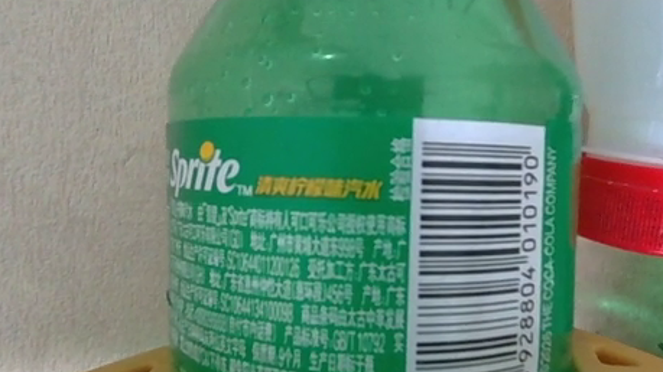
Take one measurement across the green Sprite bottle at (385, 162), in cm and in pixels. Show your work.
Actual size ≈ 5.5 cm
Edge pixels: (169, 162), (577, 162)
Apparent size = 577 - 169 = 408 px
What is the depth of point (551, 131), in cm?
7.0
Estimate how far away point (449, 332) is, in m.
0.064
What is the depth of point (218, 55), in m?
0.070
